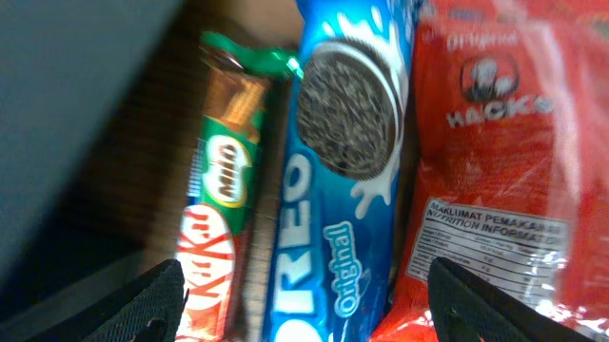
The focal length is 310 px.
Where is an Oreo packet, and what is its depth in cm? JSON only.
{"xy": [328, 278], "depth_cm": 10.3}
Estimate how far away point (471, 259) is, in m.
0.10
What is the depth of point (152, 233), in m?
0.14
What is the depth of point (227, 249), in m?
0.12
